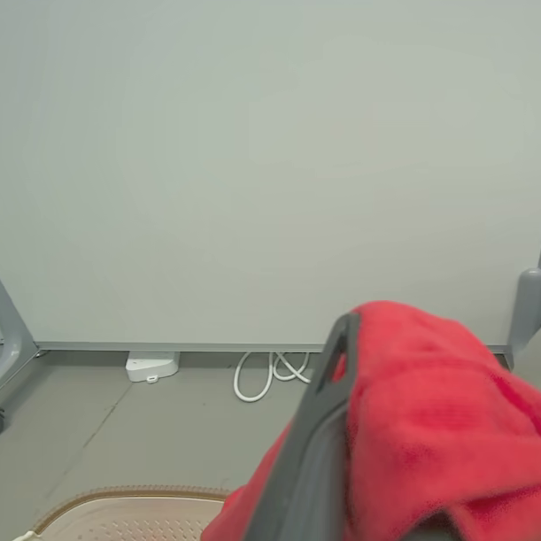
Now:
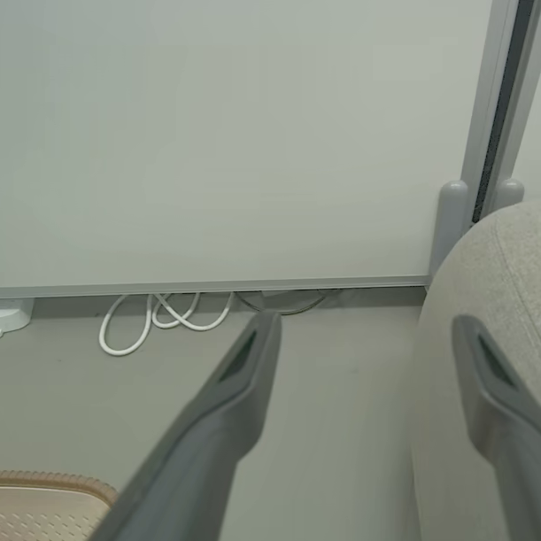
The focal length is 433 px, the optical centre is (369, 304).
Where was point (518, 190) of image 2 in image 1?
out of view
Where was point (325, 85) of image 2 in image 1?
[429, 198]
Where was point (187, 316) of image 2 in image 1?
[301, 371]
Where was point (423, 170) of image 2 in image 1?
[506, 259]
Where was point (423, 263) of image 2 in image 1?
[504, 334]
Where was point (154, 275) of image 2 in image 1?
[280, 338]
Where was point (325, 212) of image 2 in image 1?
[422, 291]
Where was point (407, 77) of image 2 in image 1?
[495, 191]
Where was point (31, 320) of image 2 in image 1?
[179, 369]
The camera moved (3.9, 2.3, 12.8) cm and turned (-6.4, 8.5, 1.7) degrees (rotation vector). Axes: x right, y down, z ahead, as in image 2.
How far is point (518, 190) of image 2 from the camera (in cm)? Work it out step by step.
Same point in image 1: out of view, so can't triangulate
Depth by eye ≈ 59.7 cm
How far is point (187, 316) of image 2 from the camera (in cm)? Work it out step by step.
Same point in image 1: (301, 371)
Lens distortion: small
Corrected for the turn = (301, 371) rotated by (6.4, -8.5, -1.7) degrees = (236, 326)
Parallax in x = 236 − 187 = 49 px
Pixels from centre = 236 − 369 = -133 px
Depth = (focal length × move right − pixels from centre × move ahead) / parallax = (433 × 3.9 − (-133) × 12.8) / 49 = (1688.7 − (-1702.4)) / 49 = 3391.1 / 49 = 69.2 cm
